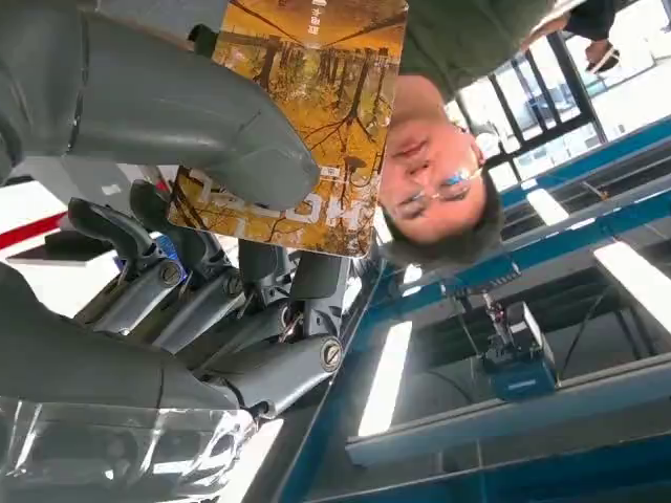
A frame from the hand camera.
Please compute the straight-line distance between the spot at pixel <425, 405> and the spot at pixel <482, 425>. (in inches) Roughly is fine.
31 inches
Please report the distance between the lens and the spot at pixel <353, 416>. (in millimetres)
2954 millimetres
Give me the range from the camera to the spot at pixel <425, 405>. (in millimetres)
2930 millimetres
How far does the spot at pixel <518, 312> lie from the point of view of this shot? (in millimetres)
2021 millimetres
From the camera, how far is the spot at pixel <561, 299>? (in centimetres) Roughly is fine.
297 centimetres
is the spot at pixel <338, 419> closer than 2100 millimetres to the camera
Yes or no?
no
